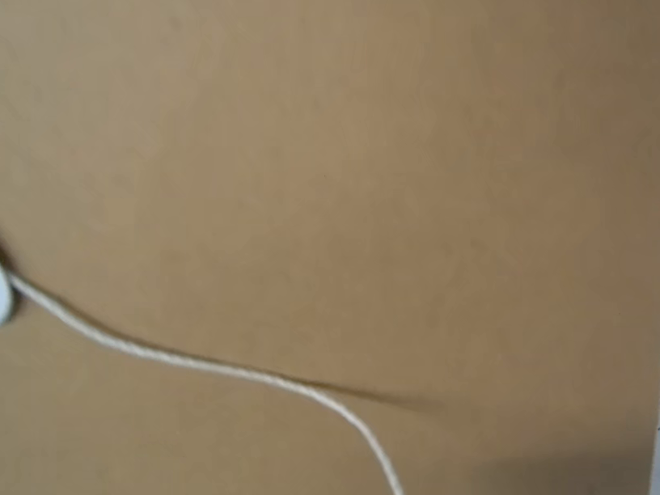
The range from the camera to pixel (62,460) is 5.1 inches.
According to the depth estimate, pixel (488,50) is 2.5 inches from the camera.
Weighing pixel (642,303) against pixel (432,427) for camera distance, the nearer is pixel (642,303).
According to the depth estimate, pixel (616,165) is 2.6 inches from the camera.
